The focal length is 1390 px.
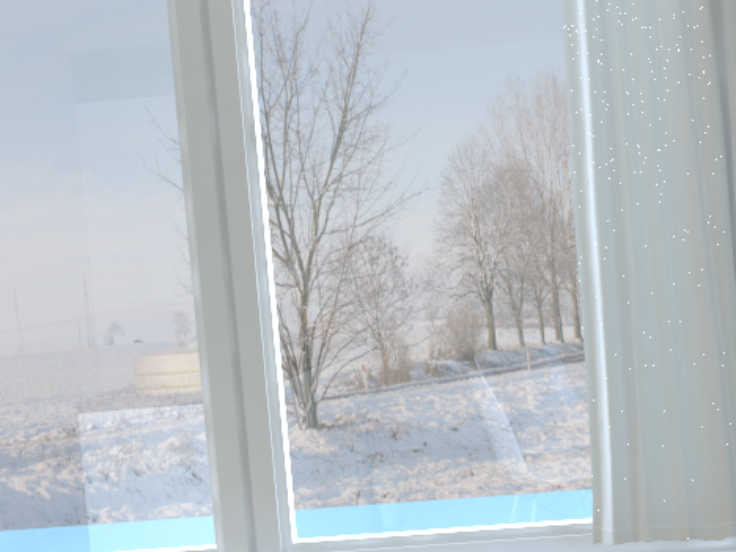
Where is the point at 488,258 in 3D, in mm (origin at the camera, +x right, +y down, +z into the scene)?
(320, -46, 3689)

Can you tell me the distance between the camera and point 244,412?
3.85 m

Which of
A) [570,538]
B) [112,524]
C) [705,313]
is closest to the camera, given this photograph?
[705,313]

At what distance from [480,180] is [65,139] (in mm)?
1135

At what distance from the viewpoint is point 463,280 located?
12.2 ft

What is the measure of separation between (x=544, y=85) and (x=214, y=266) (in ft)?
3.29

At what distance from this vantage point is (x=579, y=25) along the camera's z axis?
348 centimetres

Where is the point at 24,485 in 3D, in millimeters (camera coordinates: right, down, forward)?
(-931, 571, 3946)

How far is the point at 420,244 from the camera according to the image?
147 inches

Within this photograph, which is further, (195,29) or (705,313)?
(195,29)

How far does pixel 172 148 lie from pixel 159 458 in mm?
840

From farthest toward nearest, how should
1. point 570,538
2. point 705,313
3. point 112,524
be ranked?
1. point 112,524
2. point 570,538
3. point 705,313

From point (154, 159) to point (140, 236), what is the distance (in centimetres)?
21

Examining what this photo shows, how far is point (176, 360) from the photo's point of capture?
3855mm

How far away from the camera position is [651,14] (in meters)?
3.43

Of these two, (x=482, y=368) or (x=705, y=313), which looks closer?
(x=705, y=313)

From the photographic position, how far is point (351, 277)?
12.3 ft

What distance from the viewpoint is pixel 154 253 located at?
152 inches

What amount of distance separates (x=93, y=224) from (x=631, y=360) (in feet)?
4.93

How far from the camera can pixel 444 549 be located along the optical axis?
371cm

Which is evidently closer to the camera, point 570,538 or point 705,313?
point 705,313

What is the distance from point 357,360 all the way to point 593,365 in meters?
0.65

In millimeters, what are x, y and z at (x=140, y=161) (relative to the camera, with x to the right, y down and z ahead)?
(-607, -310, 3852)
